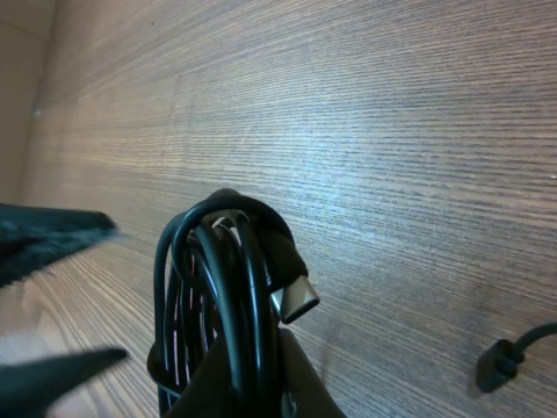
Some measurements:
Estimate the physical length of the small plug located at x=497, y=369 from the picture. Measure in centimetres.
2.0 cm.

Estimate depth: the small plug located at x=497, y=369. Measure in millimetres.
151 mm.

